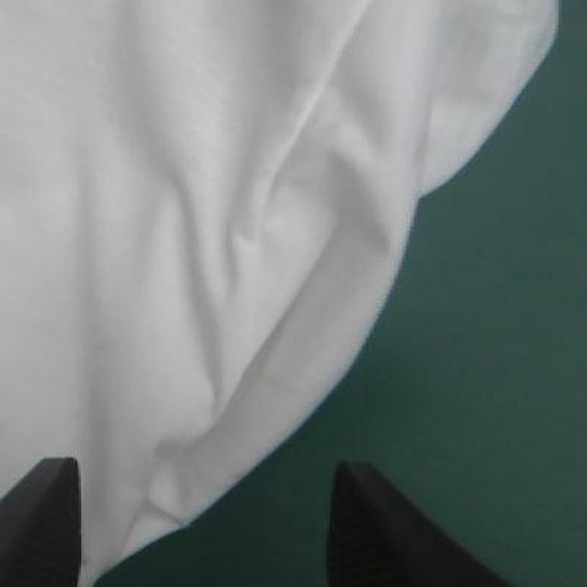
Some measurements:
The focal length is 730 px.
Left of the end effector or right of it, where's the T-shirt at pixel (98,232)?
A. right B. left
B

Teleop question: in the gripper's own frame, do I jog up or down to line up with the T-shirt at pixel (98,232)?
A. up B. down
A

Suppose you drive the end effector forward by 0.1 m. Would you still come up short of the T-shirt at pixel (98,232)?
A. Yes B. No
B

